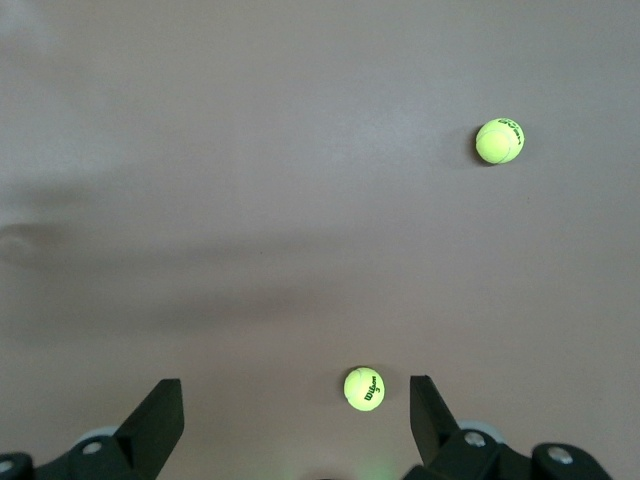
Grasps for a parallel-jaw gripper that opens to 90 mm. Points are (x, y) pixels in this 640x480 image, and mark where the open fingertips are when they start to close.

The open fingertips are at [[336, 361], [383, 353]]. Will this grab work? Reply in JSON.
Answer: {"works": false, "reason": "misses"}

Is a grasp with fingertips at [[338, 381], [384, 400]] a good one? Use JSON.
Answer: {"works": true}

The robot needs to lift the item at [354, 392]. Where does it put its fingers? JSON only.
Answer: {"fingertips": [[339, 389], [388, 382]]}

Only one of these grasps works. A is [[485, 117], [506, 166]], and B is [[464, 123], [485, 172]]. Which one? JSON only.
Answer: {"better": "A", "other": "slips"}

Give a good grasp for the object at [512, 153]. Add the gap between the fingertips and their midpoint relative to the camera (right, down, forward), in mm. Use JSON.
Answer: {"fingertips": [[492, 114], [500, 169]], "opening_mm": 86, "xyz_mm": [269, -154, 595]}

